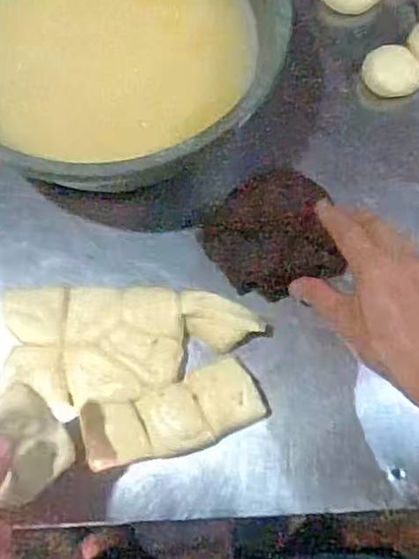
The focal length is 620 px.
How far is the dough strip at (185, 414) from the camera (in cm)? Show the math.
Opposite edges: (83, 448), (260, 389)
Physical size ≈ 14.3 cm
Size in the image = √((260 - 83)² + (448 - 389)²) = 187 px
Depth = focal length · physical size / size in the image = 620 · 14.3 / 187 = 47.4 cm
